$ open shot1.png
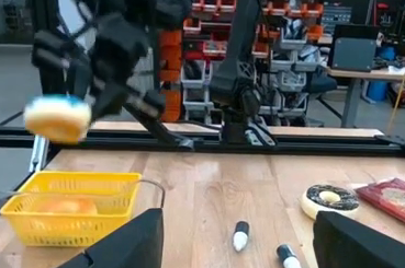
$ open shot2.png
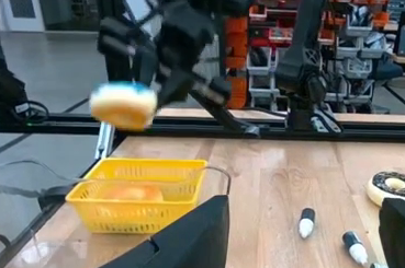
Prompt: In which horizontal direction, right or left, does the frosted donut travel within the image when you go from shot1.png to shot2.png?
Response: Right

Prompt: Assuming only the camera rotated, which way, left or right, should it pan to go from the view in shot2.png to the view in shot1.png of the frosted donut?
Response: Right

